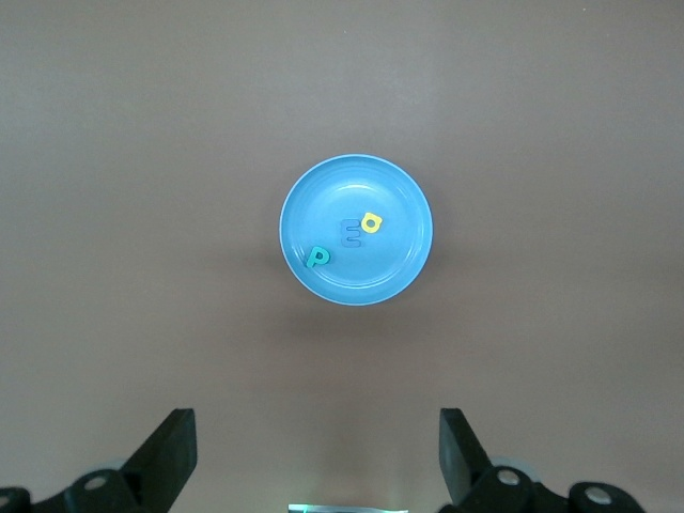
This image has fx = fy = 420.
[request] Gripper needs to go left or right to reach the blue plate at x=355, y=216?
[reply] right
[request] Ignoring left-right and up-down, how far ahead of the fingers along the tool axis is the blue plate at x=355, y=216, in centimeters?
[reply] 39.2 cm
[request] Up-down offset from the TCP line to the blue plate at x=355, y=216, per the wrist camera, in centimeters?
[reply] up 8.7 cm
